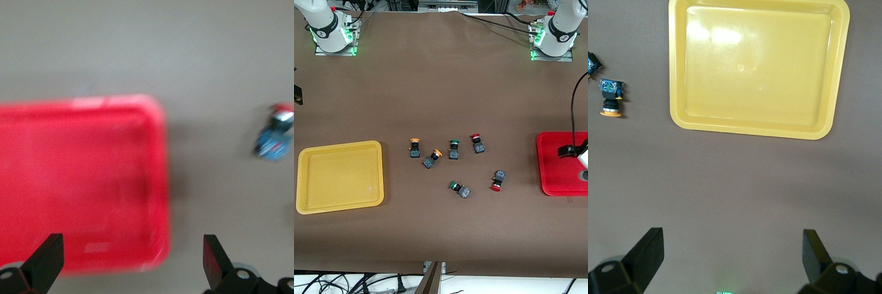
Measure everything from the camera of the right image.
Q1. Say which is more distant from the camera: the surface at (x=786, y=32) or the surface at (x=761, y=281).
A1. The surface at (x=761, y=281).

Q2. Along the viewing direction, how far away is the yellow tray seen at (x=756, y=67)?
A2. Around 19.0 inches.

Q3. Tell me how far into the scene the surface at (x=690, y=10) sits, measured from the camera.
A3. Around 18.5 inches.

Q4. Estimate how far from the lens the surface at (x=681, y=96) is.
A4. Around 20.0 inches.

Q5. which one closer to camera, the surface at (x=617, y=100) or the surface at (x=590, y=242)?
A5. The surface at (x=617, y=100).

